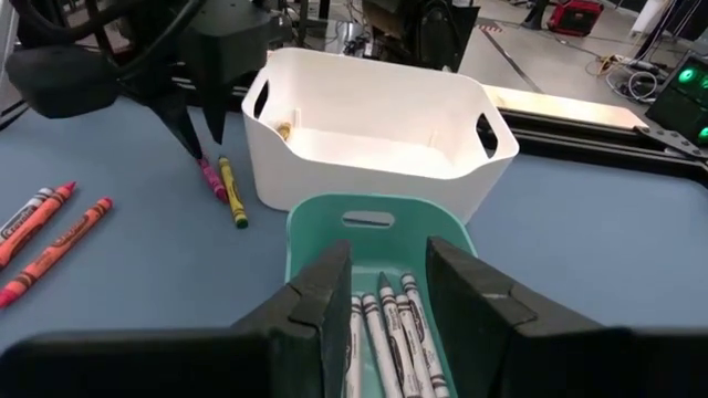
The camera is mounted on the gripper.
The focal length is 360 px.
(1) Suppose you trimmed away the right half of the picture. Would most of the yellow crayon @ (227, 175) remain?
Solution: yes
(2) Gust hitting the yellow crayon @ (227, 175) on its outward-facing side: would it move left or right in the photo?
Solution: right
